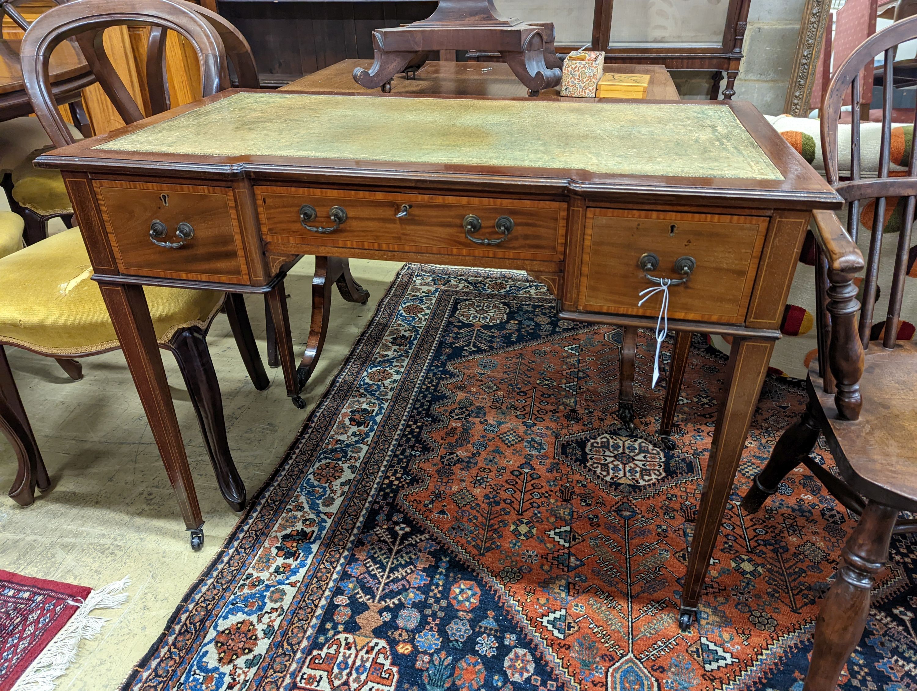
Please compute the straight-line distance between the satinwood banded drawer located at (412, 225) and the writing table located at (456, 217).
Measured point to point, the satinwood banded drawer located at (412, 225) and the writing table located at (456, 217) are 6 centimetres apart.
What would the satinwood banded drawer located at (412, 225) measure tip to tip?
The overall length of the satinwood banded drawer located at (412, 225) works out to 42 centimetres.
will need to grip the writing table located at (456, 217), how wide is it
From the image, the width of the writing table located at (456, 217) is estimated at 107 centimetres.
